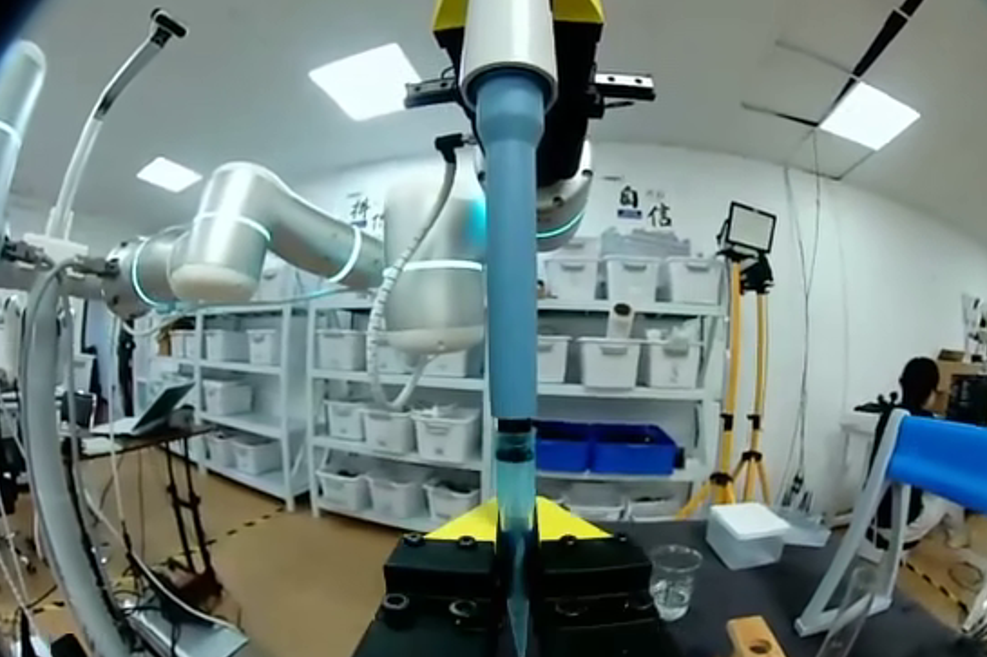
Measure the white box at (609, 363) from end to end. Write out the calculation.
True span ≈ 26.6 cm
Edge pixels: (582, 362), (639, 365)
Apparent span = √((639 − 582)² + (365 − 362)²) = 57 px
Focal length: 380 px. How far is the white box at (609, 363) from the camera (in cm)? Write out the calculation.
Distance from the camera = focal length × true span ÷ apparent span = 380 × 26.6 ÷ 57 = 177.3 cm
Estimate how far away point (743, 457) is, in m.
1.773
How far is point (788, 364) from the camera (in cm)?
212.4
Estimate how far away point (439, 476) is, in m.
2.231
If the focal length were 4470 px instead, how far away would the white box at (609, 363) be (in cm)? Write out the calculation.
Distance from the camera = focal length × true span ÷ apparent span = 4470 × 26.6 ÷ 57 = 2086.0 cm
